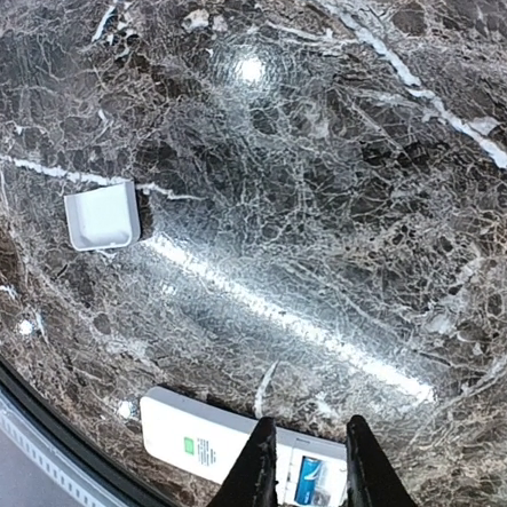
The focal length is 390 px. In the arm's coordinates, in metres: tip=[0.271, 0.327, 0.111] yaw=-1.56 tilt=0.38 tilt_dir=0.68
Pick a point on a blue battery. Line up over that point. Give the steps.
Blue battery: pixel (311, 466)
Where the gripper would land: (359, 308)
Gap right in the image ~ -0.021 m
Gap up in the image ~ -0.097 m
Image right, in the arm's axes = (cos(yaw), sin(yaw)) = (cos(-1.56), sin(-1.56)) = (0.011, -1.000)
Image up, in the arm's axes = (-sin(yaw), cos(yaw)) = (1.000, 0.011)
Move = gap right * image right + gap up * image up = -0.021 * (0.011, -1.000) + (-0.097) * (1.000, 0.011) = (-0.097, 0.020) m
Goal = tip + move = (0.271, 0.327) + (-0.097, 0.020) = (0.174, 0.347) m
Distance to move = sqrt((-0.097)**2 + 0.020**2) = 0.099 m
Lined up to begin with (within 0.02 m)? 0.099 >= 0.02, so no
